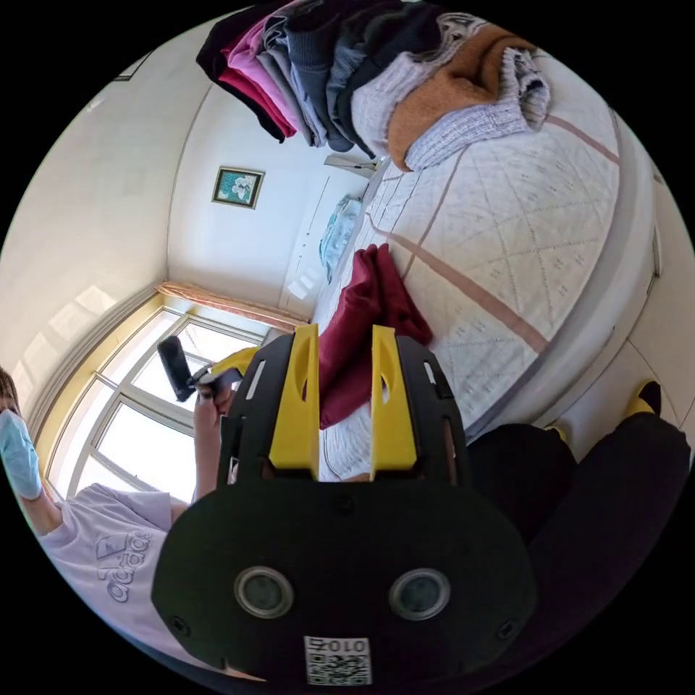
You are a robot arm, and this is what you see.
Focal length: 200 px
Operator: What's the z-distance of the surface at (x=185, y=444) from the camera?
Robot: 5.3 feet.
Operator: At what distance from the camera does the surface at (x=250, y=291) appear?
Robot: 9.2 feet.
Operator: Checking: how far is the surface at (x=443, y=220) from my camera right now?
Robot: 0.7 feet.
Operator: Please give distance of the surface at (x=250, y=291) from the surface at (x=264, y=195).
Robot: 4.6 feet.
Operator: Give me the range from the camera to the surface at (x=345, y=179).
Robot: 6.0 feet.
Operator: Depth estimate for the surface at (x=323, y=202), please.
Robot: 6.6 feet.
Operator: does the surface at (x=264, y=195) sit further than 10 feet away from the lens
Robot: Nope.
